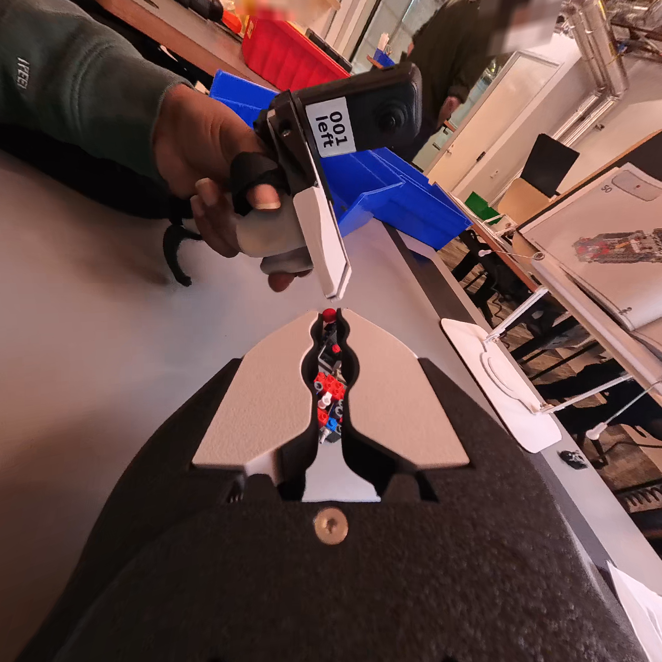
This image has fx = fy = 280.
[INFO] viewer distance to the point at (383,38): 302.9 cm
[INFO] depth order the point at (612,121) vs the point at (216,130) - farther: The point at (612,121)
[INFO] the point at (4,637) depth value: 9.5 cm
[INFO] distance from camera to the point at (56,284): 17.5 cm
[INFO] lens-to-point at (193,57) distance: 50.2 cm
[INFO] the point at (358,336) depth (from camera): 10.7 cm
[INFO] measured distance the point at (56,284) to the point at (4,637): 16.8 cm
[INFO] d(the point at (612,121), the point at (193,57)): 565.6 cm
